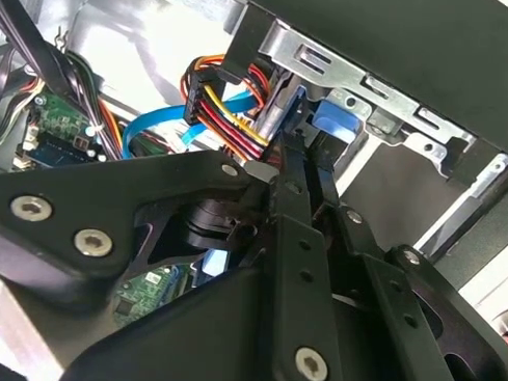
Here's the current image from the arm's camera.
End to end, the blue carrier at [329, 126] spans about 18 mm.
